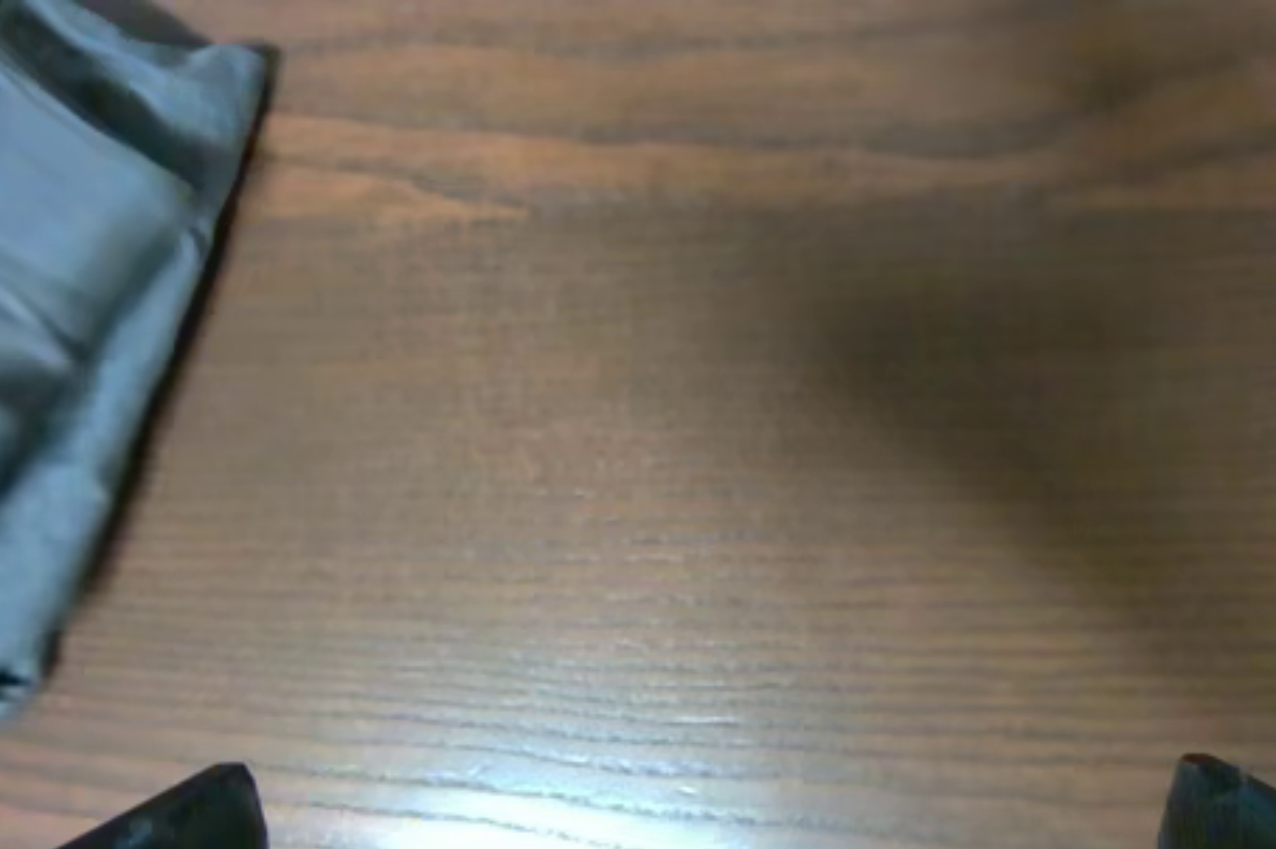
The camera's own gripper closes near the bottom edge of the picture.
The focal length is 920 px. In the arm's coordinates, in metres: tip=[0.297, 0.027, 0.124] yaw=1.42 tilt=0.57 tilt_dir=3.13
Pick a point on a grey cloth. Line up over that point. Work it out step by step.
Grey cloth: at (29, 139)
Where the gripper would land: (756, 712)
Error right in the picture ≈ -0.199 m
Error up in the picture ≈ 0.154 m
Picture right, in the arm's axes = (cos(yaw), sin(yaw)) = (cos(1.42), sin(1.42)) = (0.150, 0.989)
Picture up, in the arm's axes = (-sin(yaw), cos(yaw)) = (-0.989, 0.150)
Move = error right × picture right + error up × picture up = -0.199 × (0.150, 0.989) + 0.154 × (-0.989, 0.150) = (-0.182, -0.174) m
New position = tip + move = (0.297, 0.027) + (-0.182, -0.174) = (0.115, -0.147) m
Length of the move = √((-0.182)² + (-0.174)²) = 0.252 m
Lined up already (within 0.02 m)? 0.252 ≥ 0.02, so no
